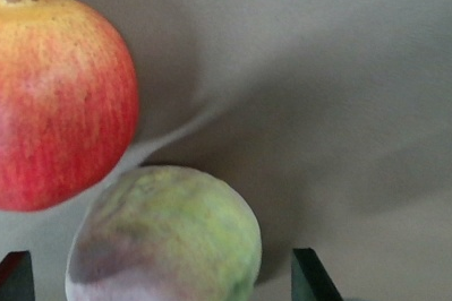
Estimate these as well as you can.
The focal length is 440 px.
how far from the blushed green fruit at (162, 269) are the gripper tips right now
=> around 2.3 centimeters
